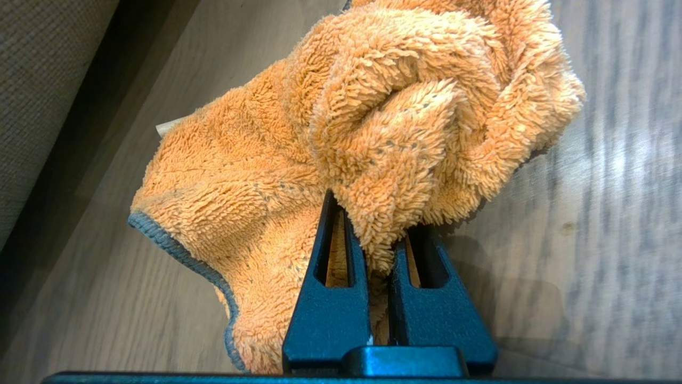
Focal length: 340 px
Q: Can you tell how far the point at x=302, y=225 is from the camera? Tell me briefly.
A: Its depth is about 135 millimetres.
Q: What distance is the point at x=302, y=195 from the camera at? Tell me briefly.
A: I'd estimate 137 millimetres.
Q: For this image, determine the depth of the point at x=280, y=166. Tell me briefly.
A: That's 139 millimetres.
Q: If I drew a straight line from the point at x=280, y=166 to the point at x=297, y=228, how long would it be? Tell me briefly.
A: Somewhere around 26 millimetres.
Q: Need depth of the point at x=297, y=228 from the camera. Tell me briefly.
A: I'd estimate 135 millimetres.
